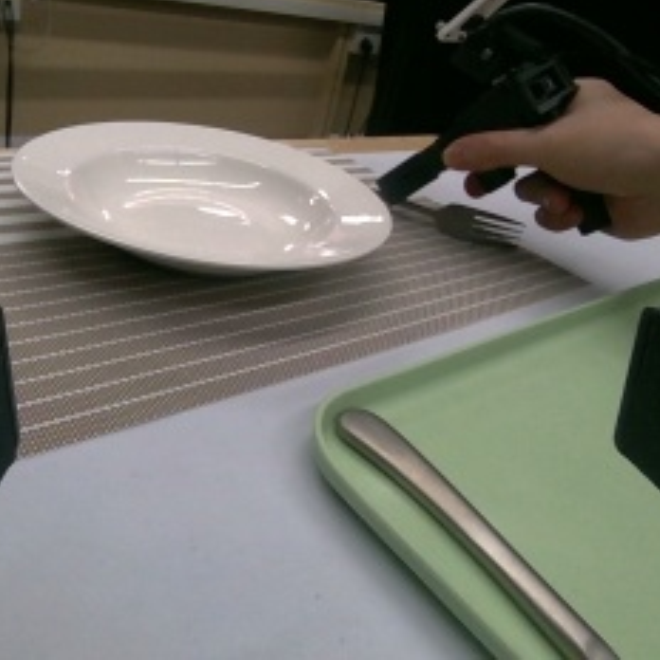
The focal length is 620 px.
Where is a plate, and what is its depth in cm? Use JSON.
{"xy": [211, 197], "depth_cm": 40.7}
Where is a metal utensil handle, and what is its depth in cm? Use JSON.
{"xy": [365, 430], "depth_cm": 23.1}
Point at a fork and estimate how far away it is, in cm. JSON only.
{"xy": [470, 226], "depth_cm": 45.4}
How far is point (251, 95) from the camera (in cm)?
188.7
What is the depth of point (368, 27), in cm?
198.1
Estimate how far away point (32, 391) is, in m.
0.231
